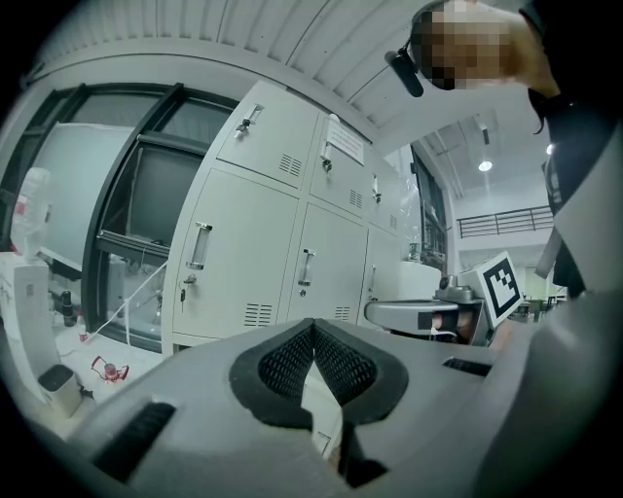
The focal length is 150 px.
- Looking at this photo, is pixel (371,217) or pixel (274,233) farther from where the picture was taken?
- Pixel (371,217).
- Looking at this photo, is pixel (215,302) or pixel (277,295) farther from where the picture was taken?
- Pixel (277,295).
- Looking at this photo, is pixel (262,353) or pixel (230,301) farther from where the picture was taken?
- Pixel (230,301).
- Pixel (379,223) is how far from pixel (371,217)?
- Approximately 6.1 cm.
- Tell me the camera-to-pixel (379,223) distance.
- Approximately 64.9 cm.
